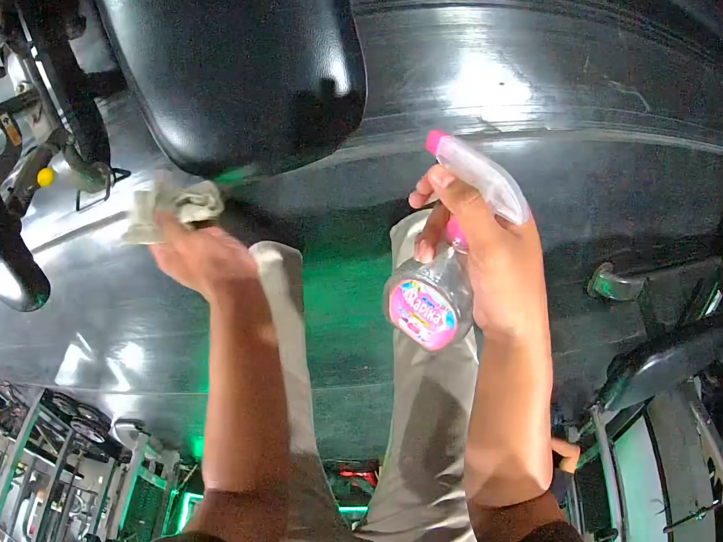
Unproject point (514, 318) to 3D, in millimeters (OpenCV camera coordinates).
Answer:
(105, 30, 214)

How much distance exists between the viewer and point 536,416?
25.0 centimetres

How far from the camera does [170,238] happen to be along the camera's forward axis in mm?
316

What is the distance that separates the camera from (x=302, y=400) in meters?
0.591

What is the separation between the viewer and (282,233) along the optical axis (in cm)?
89.8

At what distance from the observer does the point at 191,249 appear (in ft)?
1.027

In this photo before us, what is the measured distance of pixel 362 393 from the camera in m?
1.459

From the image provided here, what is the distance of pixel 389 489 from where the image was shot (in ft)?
1.482

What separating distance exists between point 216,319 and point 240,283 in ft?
0.142

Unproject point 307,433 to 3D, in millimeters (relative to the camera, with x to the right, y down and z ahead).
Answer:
(-87, 288, 552)

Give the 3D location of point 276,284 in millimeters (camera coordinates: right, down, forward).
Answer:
(-190, 30, 753)

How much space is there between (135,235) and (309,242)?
61.4 centimetres

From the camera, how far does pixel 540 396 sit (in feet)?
0.796

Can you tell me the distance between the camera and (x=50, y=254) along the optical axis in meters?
0.910
